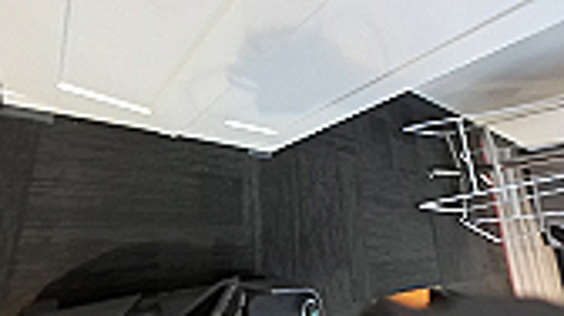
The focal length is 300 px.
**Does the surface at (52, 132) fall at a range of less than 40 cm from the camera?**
No.

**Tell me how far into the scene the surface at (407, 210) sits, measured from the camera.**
About 173.9 cm.

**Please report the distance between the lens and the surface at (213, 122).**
About 90.5 cm.

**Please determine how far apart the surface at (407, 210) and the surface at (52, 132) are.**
About 168.4 cm.

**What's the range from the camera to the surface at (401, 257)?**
About 158.4 cm.

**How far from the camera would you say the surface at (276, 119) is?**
About 90.0 cm.

